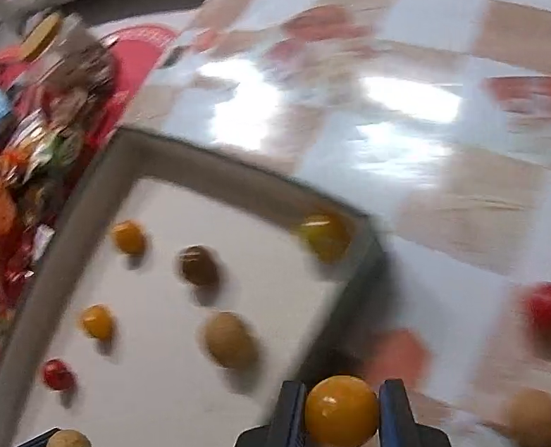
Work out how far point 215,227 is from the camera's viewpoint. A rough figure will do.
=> 26 centimeters.
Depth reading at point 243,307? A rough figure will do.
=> 23 centimeters.
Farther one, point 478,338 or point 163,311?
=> Point 163,311.
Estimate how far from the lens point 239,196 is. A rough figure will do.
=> 26 centimeters.
